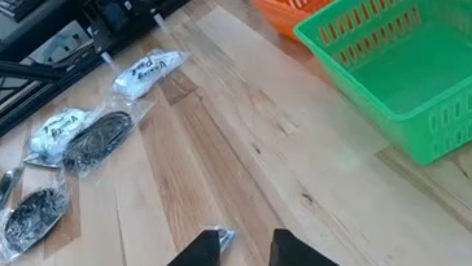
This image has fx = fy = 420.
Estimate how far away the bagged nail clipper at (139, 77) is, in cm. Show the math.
Physical size ≈ 9.4 cm
Opposite edges: (118, 94), (176, 50)
Size in pixels = sqrt((176 - 118)^2 + (94 - 50)^2) = 73 px
Depth = focal length * physical size / size in pixels = 420 * 9.4 / 73 = 54.1 cm
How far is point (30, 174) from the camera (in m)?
0.56
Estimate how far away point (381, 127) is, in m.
0.29
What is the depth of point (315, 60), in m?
0.39
